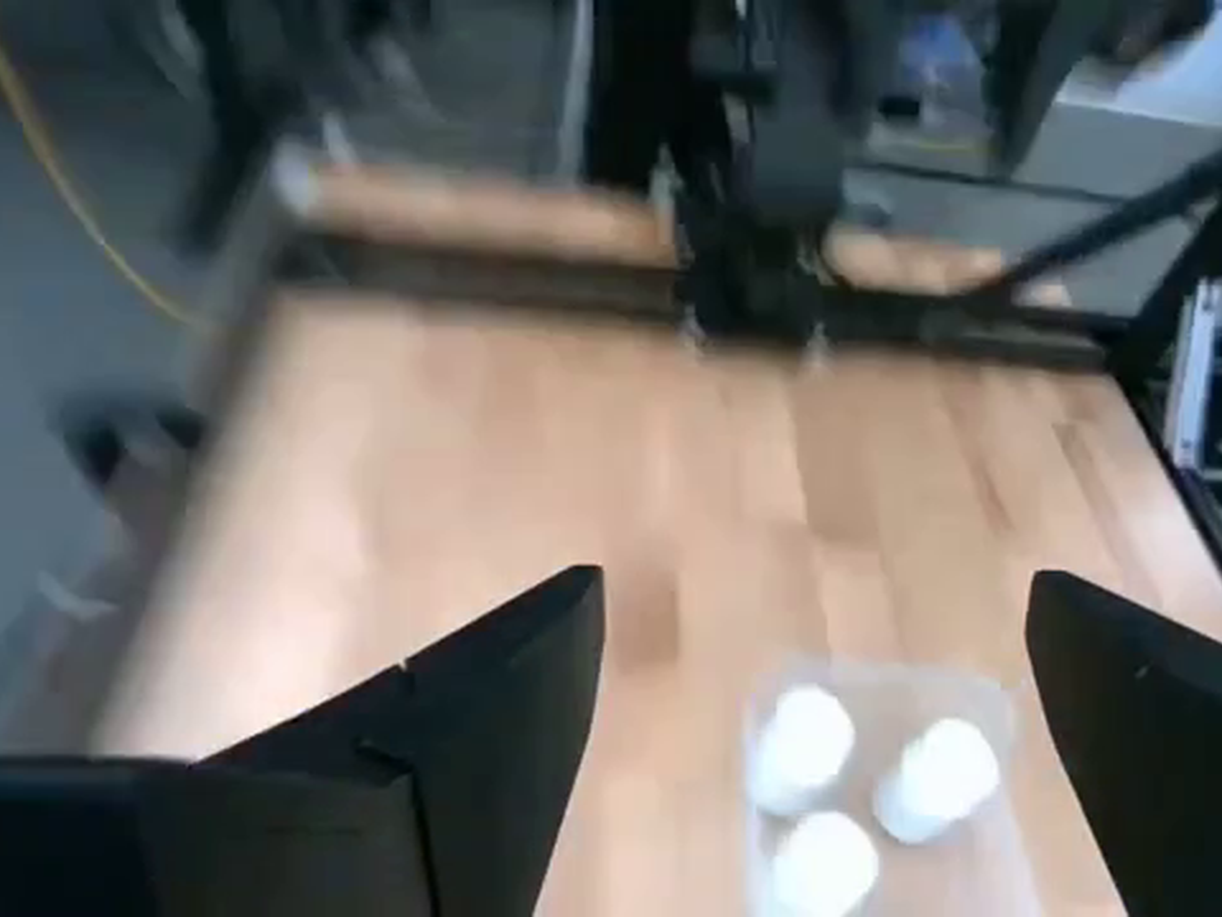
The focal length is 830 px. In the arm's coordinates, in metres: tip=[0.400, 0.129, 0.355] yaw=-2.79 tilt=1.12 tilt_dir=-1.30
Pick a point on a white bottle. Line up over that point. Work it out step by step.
White bottle: at (945, 778)
Going straight down, the gripper lands: below the image
Offset right in the image ~ 0.145 m
Offset up in the image ~ 0.107 m
Image right, in the arm's axes = (cos(yaw), sin(yaw)) = (cos(-2.79), sin(-2.79)) = (-0.939, -0.344)
Image up, in the arm's axes = (-sin(yaw), cos(yaw)) = (0.344, -0.939)
Move = offset right * image right + offset up * image up = 0.145 * (-0.939, -0.344) + 0.107 * (0.344, -0.939) = (-0.099, -0.150) m
Goal = tip + move = (0.400, 0.129) + (-0.099, -0.150) = (0.301, -0.021) m
Length of the move = sqrt((-0.099)**2 + (-0.150)**2) = 0.180 m
Lined up before moving (within 0.02 m)? 0.180 >= 0.02, so no
